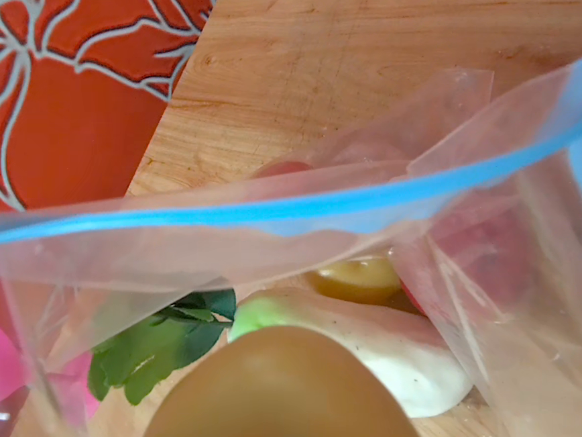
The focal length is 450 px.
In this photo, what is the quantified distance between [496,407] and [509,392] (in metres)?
0.010

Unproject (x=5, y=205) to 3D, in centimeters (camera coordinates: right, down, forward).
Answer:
(-30.6, -1.3, 46.7)

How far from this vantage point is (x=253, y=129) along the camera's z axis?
42.2 centimetres

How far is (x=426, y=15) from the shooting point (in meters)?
0.356

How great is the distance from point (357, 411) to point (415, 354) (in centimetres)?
16.5

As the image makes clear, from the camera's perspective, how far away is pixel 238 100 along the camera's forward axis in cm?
44.8

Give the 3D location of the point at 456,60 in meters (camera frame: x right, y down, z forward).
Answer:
(0.117, -0.105, 0.329)

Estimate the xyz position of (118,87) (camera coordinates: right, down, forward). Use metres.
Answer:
(-0.206, -0.145, 0.526)

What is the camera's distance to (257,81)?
0.441m

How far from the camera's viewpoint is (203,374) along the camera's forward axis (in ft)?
0.288

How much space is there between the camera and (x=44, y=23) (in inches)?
17.83

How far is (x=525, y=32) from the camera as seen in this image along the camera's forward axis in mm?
307

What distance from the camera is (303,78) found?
40.8cm

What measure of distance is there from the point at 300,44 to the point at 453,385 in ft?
1.016

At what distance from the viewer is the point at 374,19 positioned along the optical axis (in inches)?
15.16

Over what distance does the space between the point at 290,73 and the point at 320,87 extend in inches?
1.60

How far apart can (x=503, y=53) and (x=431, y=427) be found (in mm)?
229
